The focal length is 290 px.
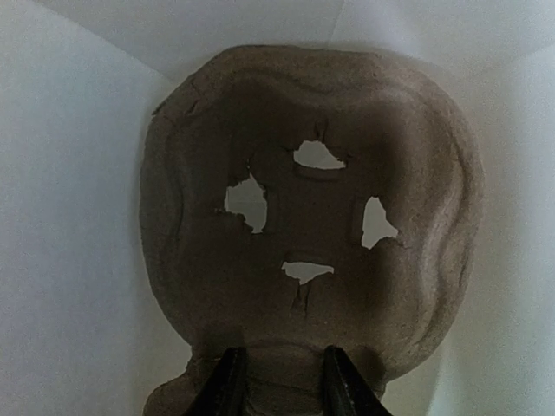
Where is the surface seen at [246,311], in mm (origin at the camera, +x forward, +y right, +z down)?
(90, -11, 34)

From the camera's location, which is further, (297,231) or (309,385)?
(297,231)

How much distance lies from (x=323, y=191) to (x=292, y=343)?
0.051 m

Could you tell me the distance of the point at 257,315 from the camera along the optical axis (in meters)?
0.090

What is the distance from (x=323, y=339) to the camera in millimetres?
84

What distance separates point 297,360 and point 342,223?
0.048 metres

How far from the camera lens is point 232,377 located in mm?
74

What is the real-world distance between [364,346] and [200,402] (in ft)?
0.169

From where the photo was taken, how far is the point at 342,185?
9.8cm

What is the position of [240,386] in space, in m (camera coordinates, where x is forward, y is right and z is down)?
(0.078, -0.013, 0.056)

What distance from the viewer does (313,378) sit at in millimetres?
80

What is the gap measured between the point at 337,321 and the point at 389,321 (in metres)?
0.017

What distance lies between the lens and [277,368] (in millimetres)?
82

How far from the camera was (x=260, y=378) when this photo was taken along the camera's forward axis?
0.268 ft

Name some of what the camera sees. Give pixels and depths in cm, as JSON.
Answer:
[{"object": "brown pulp cup carrier", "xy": [313, 217], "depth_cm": 10.0}]

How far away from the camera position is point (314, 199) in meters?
0.100
